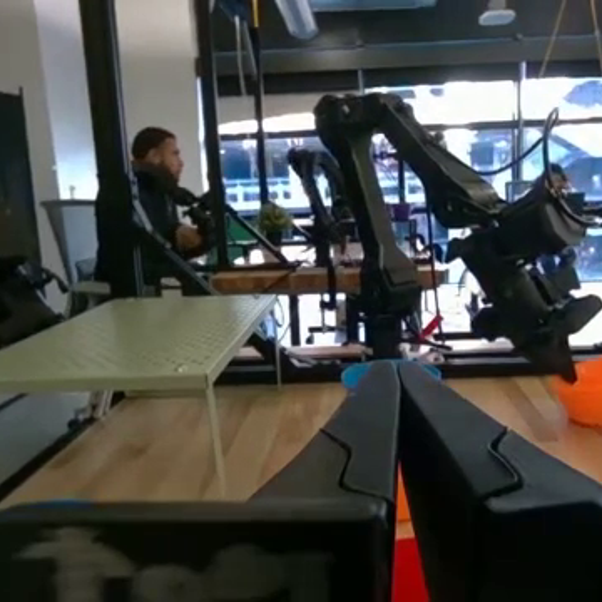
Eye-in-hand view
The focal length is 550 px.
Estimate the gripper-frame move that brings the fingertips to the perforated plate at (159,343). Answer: 0.190 metres to the left, 0.157 metres down and 0.355 metres forward
